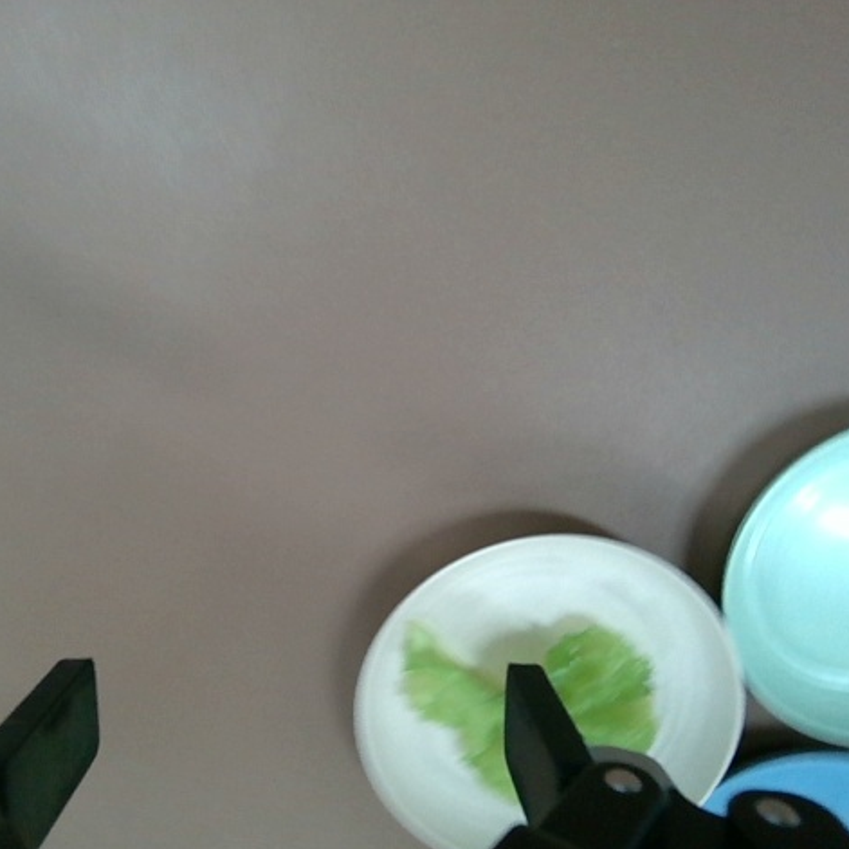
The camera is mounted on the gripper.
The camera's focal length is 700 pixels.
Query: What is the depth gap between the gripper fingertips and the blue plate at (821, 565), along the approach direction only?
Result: 237 millimeters
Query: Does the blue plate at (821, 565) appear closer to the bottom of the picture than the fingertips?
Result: no
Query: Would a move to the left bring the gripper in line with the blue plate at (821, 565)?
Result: no
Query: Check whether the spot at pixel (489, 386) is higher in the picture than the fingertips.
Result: yes
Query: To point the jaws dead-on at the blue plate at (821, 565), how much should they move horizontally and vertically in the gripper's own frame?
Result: right by 287 millimeters, down by 32 millimeters
